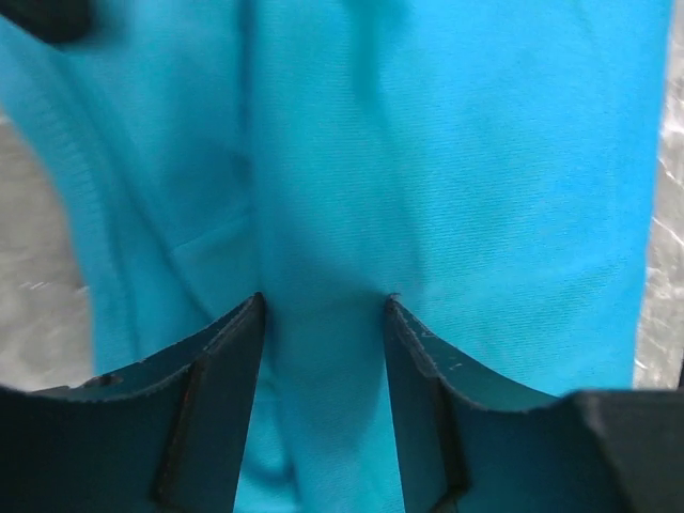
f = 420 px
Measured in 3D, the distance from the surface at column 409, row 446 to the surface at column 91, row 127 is 132 millimeters.
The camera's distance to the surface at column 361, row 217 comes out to 139 millimeters.
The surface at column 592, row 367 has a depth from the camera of 177 millimeters.
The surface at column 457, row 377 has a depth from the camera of 82 millimeters.
